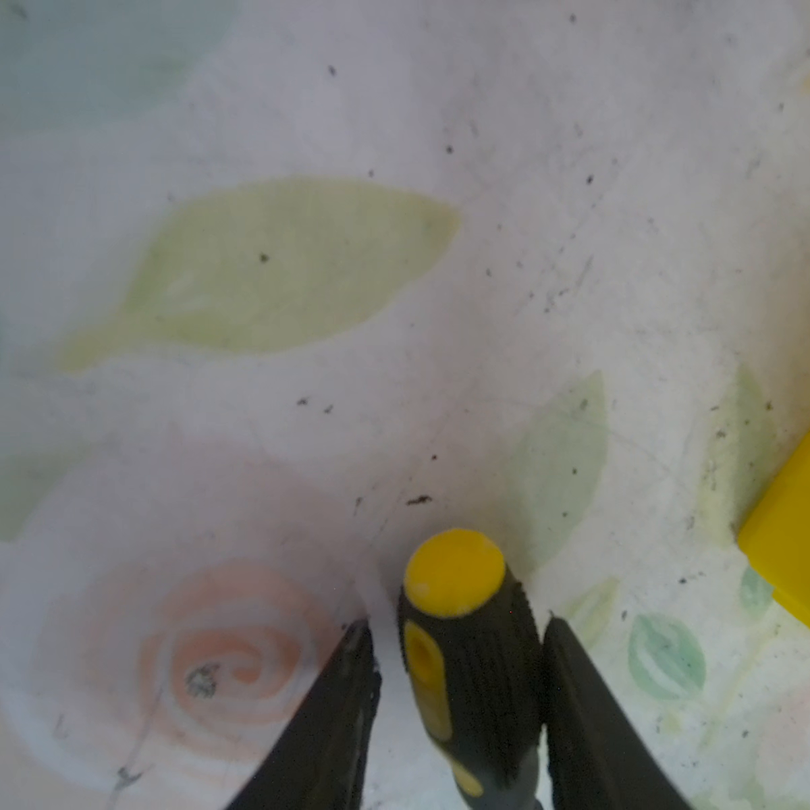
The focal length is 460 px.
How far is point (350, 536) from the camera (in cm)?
9.1
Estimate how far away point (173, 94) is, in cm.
6.7
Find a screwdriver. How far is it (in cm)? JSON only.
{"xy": [468, 631], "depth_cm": 7.8}
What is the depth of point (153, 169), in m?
0.07
